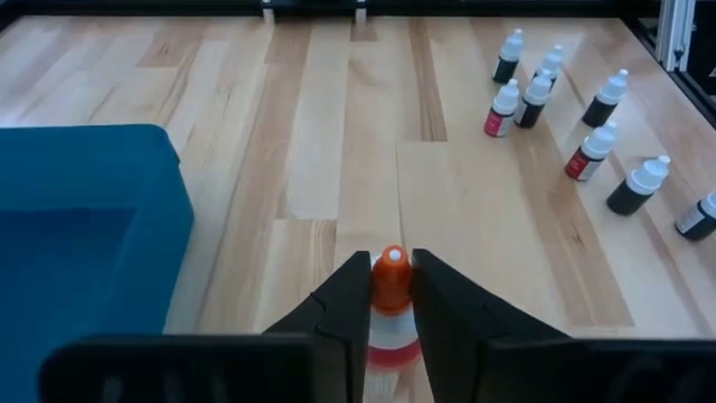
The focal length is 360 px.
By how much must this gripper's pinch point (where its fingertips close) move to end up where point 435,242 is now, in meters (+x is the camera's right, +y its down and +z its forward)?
(0.040, 0.006, 0.133)

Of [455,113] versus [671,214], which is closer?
[671,214]

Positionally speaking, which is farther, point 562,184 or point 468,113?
point 468,113

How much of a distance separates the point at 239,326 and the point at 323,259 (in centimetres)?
6.4

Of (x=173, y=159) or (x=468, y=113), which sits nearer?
(x=173, y=159)

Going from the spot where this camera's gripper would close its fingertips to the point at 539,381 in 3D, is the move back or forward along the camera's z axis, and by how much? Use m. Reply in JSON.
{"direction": "back", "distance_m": 0.068}

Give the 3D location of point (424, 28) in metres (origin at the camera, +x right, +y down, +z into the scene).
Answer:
(0.074, -0.202, 0.414)

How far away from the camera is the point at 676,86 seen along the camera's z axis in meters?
0.345

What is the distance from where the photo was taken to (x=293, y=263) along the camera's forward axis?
9.20 inches

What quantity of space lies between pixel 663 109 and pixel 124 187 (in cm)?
45.2

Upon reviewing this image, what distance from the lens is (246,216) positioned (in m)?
0.256

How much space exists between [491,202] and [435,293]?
0.664 feet

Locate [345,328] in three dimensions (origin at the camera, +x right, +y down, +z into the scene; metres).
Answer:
(-0.003, 0.021, 0.062)

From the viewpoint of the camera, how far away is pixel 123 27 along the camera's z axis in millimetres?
420

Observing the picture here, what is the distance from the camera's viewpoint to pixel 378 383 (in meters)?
0.191

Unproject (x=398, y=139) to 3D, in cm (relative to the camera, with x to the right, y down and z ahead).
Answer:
(3.2, -5.5, 30.3)

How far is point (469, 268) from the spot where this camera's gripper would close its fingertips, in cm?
13.7

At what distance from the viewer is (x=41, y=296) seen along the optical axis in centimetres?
22.1

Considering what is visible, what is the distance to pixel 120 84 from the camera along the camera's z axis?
0.353 m

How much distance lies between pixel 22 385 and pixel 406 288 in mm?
223

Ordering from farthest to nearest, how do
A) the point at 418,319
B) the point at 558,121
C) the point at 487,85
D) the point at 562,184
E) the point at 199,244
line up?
1. the point at 487,85
2. the point at 558,121
3. the point at 562,184
4. the point at 199,244
5. the point at 418,319

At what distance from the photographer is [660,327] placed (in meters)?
0.207

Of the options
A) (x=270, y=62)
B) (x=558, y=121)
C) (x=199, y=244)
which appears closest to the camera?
(x=199, y=244)

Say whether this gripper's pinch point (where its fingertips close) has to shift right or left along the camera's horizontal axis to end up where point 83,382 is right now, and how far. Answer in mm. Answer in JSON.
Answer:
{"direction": "left", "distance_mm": 37}

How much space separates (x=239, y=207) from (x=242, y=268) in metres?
0.049

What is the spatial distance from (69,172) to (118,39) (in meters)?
0.248

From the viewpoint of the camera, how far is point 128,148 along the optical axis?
0.224 meters
